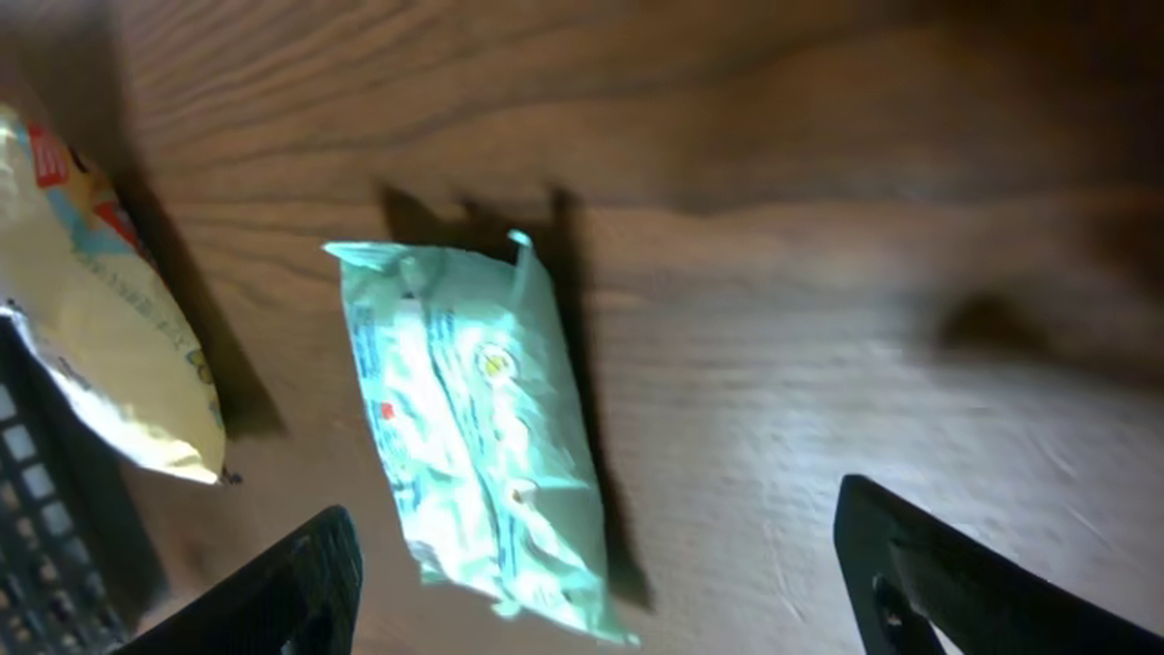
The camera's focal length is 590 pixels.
Sanity check: how long is the pale green crinkled plastic packet really? Reply in plain English.
Answer: Measured along its longest side, the pale green crinkled plastic packet is about 10.5 centimeters.
camera to the pale green crinkled plastic packet distance pls
Reply in plain English.
Answer: The camera's distance to the pale green crinkled plastic packet comes out to 14.5 centimeters.
